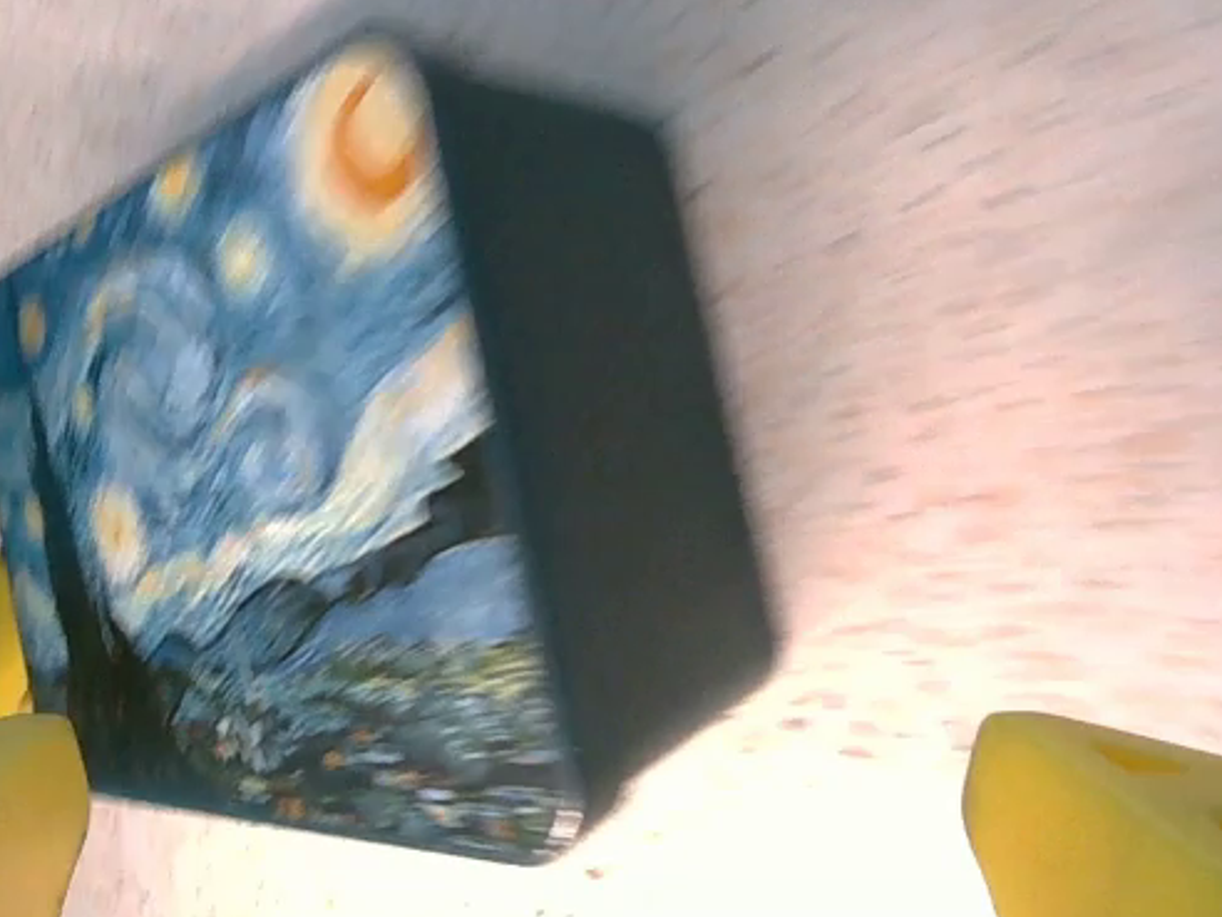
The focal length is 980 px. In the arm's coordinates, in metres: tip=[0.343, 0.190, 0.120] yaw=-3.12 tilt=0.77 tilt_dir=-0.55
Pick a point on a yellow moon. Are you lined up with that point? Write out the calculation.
Yellow moon: pixel (363, 125)
Where the gripper would land if lowered vertically: (901, 554)
Error right in the picture ≈ -0.056 m
Error up in the picture ≈ 0.073 m
Picture right, in the arm's axes = (cos(yaw), sin(yaw)) = (cos(-3.12), sin(-3.12)) = (-1.000, -0.022)
Picture up, in the arm's axes = (-sin(yaw), cos(yaw)) = (0.022, -1.000)
Move = error right * picture right + error up * picture up = -0.056 * (-1.000, -0.022) + 0.073 * (0.022, -1.000) = (0.058, -0.072) m
Goal = tip + move = (0.343, 0.190) + (0.058, -0.072) = (0.401, 0.118) m
Distance to move = sqrt(0.058^2 + (-0.072)^2) = 0.092 m
Lined up (within 0.02 m)? 0.092 >= 0.02, so no
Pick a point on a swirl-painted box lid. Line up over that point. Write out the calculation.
Swirl-painted box lid: pixel (381, 547)
Where the gripper would land if lowered vertically: (901, 554)
Error right in the picture ≈ -0.057 m
Error up in the picture ≈ 0.006 m
Picture right, in the arm's axes = (cos(yaw), sin(yaw)) = (cos(-3.12), sin(-3.12)) = (-1.000, -0.022)
Picture up, in the arm's axes = (-sin(yaw), cos(yaw)) = (0.022, -1.000)
Move = error right * picture right + error up * picture up = -0.057 * (-1.000, -0.022) + 0.006 * (0.022, -1.000) = (0.057, -0.005) m
Goal = tip + move = (0.343, 0.190) + (0.057, -0.005) = (0.400, 0.185) m
Distance to move = sqrt(0.057^2 + (-0.005)^2) = 0.057 m
Already lined up (within 0.02 m)? 0.057 >= 0.02, so no
